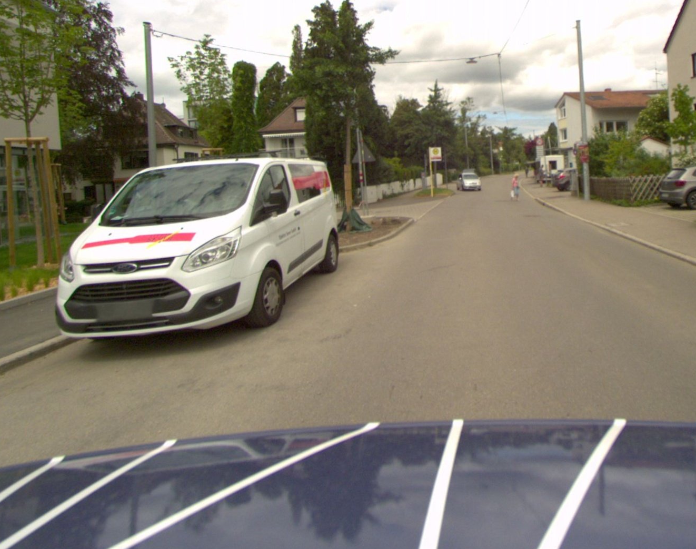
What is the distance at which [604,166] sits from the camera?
2079 cm

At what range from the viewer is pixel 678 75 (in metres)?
22.6

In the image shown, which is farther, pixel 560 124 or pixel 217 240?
pixel 560 124

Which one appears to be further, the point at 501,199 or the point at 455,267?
the point at 501,199

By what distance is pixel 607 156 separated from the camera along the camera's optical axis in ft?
64.7

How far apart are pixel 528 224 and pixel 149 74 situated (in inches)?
675

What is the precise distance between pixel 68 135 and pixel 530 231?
17230 millimetres

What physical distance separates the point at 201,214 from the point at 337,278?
8.43 ft

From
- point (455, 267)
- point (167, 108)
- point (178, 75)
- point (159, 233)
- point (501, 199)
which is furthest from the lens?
point (167, 108)

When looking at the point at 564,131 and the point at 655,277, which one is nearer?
the point at 655,277

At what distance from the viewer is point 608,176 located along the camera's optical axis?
67.3 feet

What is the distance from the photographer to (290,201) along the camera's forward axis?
6.73 meters

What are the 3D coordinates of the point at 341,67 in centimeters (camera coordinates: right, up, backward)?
(-16, 549, -1242)

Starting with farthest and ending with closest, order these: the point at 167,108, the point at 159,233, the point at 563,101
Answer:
1. the point at 167,108
2. the point at 563,101
3. the point at 159,233

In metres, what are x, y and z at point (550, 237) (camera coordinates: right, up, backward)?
(5.25, 0.87, -11.67)

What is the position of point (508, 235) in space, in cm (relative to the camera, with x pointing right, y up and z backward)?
(425, 95, -1217)

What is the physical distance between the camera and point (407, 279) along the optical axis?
7.98m

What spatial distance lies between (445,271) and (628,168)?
1373cm

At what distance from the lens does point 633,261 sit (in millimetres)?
8191

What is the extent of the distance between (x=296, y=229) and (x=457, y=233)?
25.2 ft

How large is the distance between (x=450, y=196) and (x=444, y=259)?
2333 cm

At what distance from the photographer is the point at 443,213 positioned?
20.6m

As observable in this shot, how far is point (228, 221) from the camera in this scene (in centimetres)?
553
